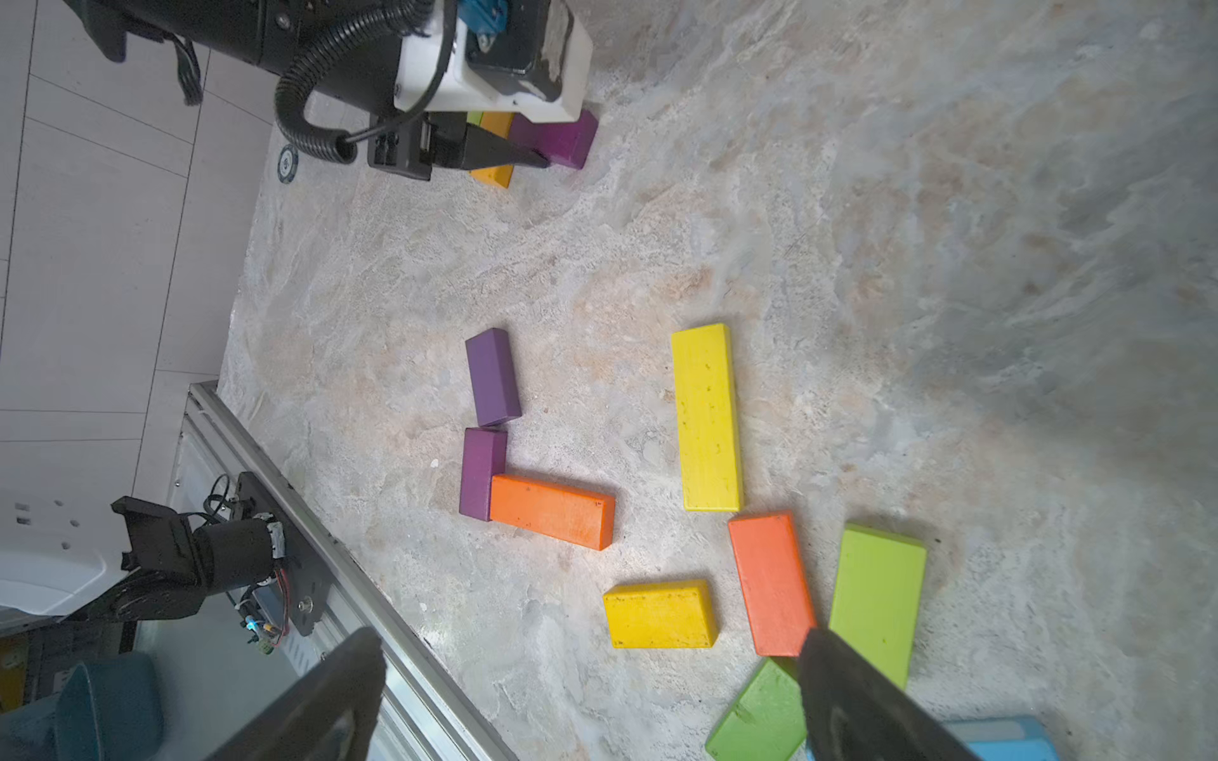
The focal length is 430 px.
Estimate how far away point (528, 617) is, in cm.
30.0
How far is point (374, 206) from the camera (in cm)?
40.5
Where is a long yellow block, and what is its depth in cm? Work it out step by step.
Pixel: (708, 437)
Opposite edges: (677, 421), (735, 417)
Apparent span = √((735 − 677)² + (421 − 417)²) = 58 px
Actual span ≈ 3.0 cm
Distance from the camera = focal length × actual span / apparent span = 430 × 3.0 / 58 = 22.2 cm
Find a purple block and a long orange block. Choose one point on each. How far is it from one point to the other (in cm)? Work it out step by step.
Purple block: at (488, 350), depth ≈ 30.6 cm
Long orange block: at (568, 513), depth ≈ 26.8 cm
Offset across the image ≈ 11.6 cm
Depth offset = 30.6 − 26.8 = 3.8 cm
Distance = √(offset across the image² + depth offset²) = √(11.6² + 3.8²) = 12.2 cm
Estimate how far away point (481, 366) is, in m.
0.309
